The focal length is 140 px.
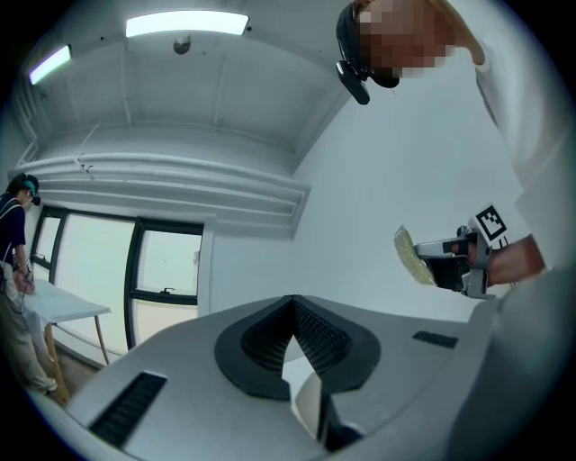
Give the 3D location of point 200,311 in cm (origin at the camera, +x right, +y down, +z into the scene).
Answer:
(-80.0, 73.2, 97.9)

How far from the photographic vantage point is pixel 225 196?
1.406 m

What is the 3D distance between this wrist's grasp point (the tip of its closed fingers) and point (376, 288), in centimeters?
78.0

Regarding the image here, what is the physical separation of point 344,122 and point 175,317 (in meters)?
2.550

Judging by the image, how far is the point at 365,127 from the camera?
77.3 cm

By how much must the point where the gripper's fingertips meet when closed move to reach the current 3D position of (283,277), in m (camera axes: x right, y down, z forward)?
(-0.083, 0.489, 1.362)

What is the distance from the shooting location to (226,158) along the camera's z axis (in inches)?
58.40

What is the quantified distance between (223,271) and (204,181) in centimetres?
87.9

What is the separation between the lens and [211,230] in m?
1.265

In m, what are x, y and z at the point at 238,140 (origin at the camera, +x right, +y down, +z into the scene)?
(-0.721, -1.273, 1.662)

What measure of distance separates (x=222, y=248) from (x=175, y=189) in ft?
2.704

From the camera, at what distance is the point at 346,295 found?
33.01 inches

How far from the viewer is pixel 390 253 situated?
617 millimetres

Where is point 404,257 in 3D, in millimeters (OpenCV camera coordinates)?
(221, 53, 213)

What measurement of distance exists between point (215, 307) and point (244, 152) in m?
1.849

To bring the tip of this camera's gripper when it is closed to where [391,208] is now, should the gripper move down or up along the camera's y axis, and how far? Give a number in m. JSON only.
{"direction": "up", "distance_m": 0.167}

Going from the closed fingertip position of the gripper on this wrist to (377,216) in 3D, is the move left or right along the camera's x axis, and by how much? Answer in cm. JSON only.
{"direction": "right", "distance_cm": 50.0}

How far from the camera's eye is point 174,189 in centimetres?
114.2

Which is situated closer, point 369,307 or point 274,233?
point 369,307

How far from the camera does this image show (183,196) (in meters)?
1.232

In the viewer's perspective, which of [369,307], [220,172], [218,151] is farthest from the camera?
[218,151]

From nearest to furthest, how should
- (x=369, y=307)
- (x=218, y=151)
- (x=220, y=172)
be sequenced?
1. (x=369, y=307)
2. (x=220, y=172)
3. (x=218, y=151)

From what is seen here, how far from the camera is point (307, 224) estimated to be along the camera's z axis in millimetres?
1398

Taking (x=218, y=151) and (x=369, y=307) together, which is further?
(x=218, y=151)

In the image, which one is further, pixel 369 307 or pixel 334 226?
pixel 334 226

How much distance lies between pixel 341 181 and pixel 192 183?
133.6 cm

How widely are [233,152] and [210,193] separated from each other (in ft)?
2.197
